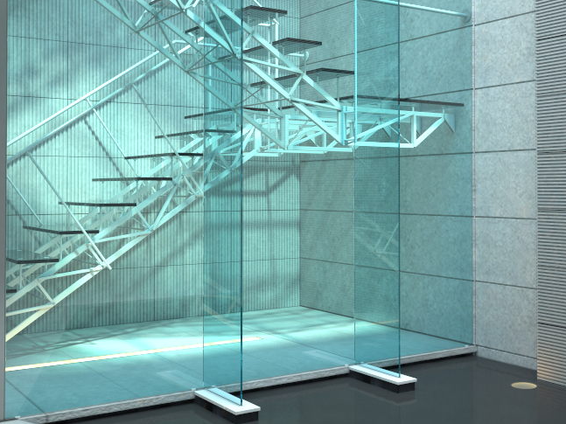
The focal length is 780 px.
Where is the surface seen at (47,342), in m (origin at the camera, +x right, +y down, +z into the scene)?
(-1.03, 0.57, 3.47)

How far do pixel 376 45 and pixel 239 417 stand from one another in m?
2.06

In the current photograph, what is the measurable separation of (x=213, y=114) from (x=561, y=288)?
2.06 m

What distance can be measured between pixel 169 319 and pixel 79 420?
1.96 ft

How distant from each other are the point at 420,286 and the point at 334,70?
139 cm

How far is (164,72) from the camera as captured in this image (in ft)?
12.2

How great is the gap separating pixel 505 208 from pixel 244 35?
6.27 ft

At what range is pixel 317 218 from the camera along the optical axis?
13.9 ft

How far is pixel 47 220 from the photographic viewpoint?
3449 millimetres

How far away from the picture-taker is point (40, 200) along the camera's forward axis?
135 inches

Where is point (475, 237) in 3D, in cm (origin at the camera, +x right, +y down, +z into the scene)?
(121, 16, 486)

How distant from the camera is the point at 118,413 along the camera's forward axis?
366 cm

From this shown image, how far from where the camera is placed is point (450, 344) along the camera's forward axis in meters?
4.78

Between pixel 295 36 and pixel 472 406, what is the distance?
6.85 ft

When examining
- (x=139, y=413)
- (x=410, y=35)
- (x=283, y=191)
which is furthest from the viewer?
(x=410, y=35)

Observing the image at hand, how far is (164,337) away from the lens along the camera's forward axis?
3765 mm

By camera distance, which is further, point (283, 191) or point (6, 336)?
point (283, 191)

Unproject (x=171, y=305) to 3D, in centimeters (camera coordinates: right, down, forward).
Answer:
(-53, 45, 378)

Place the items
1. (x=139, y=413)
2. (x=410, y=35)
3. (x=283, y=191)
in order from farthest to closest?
1. (x=410, y=35)
2. (x=283, y=191)
3. (x=139, y=413)

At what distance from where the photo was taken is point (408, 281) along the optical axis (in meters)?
4.59

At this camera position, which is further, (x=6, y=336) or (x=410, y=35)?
(x=410, y=35)

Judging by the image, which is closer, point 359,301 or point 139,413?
point 139,413

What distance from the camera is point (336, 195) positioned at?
4.29 metres
